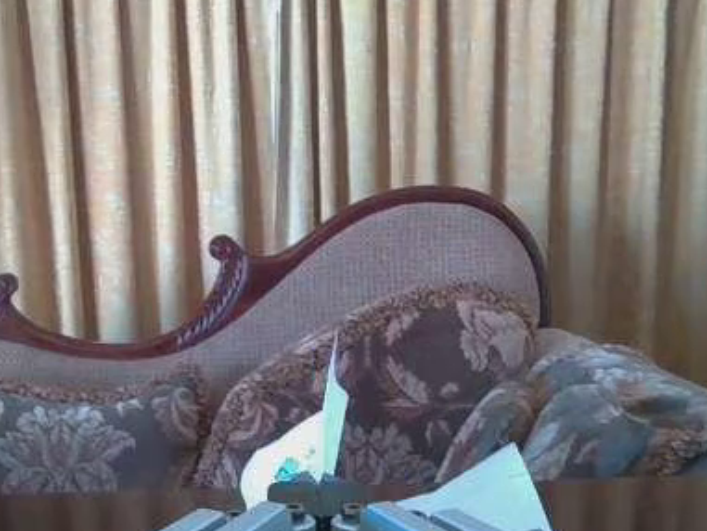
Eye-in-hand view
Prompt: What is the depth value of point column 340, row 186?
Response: Approx. 2.37 meters

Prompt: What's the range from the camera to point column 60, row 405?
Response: Approx. 1.54 meters

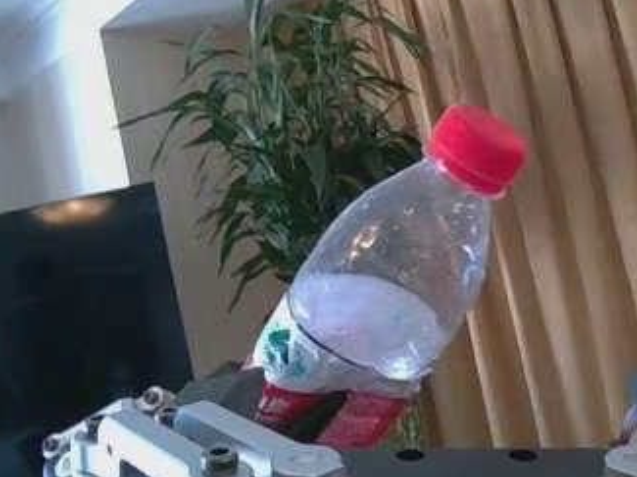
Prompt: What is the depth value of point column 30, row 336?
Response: Approx. 2.39 meters

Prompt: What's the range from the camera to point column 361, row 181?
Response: Approx. 2.08 meters

